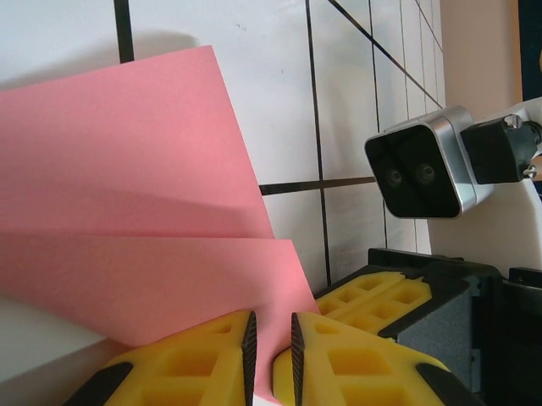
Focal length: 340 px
Q1. For a straight-on approach to the pink paper at (x=129, y=148), what lateral and vertical repositioning does the gripper need first, in cm?
A1. 3.3 centimetres to the left, 5.0 centimetres up

